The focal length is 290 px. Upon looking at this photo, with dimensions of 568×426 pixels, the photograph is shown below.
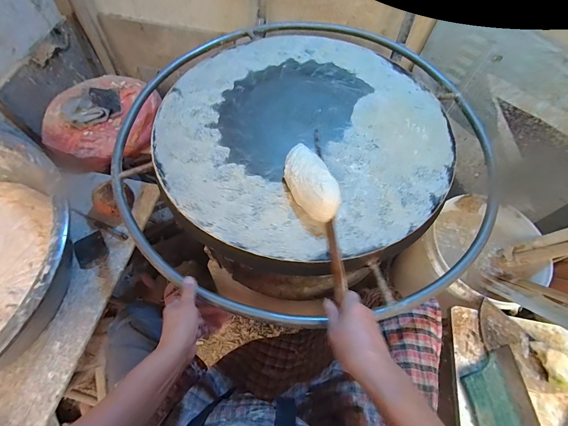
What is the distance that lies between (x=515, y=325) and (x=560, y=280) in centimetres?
73.9

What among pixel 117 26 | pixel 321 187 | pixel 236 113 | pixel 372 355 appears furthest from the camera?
pixel 117 26

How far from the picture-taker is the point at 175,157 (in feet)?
1.901

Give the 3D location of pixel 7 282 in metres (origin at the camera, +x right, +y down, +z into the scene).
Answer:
(-0.567, 0.143, 0.594)

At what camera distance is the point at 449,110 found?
3.065 ft

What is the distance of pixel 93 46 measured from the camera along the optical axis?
3.596ft

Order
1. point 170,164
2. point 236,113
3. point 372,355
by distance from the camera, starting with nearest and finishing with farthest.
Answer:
point 372,355, point 170,164, point 236,113

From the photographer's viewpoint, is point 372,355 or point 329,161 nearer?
point 372,355

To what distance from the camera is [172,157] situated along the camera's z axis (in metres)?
0.579

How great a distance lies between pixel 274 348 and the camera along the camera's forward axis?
0.776 m

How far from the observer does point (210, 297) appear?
1.549 ft

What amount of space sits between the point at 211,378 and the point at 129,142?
0.631 m

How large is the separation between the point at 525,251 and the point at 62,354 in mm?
1082

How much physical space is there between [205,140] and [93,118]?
40.8cm

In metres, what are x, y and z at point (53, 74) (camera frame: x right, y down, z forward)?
(-0.770, -0.462, 0.968)

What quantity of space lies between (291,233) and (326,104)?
1.098 ft

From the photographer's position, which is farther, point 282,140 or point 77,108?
point 77,108

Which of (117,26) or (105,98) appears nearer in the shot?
(105,98)

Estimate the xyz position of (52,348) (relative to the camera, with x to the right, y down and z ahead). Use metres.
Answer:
(-0.472, 0.276, 0.591)

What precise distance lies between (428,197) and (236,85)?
49.6 cm

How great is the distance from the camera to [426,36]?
90.1 centimetres

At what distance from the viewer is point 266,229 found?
50.6 centimetres

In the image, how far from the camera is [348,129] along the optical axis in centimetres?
62.4
